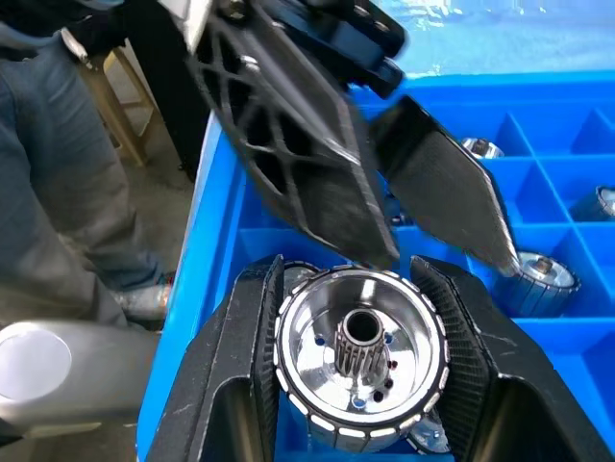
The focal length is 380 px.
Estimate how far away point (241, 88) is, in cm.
8.9
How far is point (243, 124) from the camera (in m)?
0.087
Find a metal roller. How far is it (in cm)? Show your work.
Location: (361, 351)
Endpoints: (285, 393), (439, 316)
Apparent span = √((439 − 285)² + (393 − 316)²) = 172 px
True span ≈ 3.3 cm
Distance from the camera = focal length × true span ÷ apparent span = 380 × 3.3 ÷ 172 = 7.3 cm
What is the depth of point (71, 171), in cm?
63.6
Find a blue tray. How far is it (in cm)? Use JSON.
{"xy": [543, 161], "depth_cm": 21.4}
